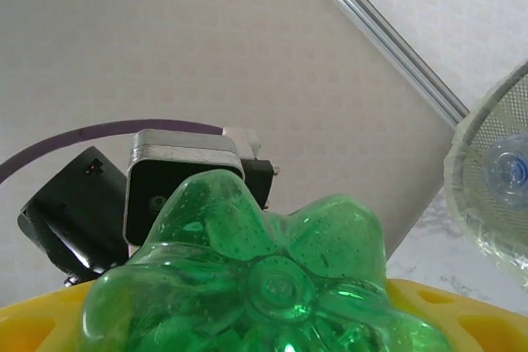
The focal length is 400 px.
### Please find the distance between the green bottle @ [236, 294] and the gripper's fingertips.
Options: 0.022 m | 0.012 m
0.022 m

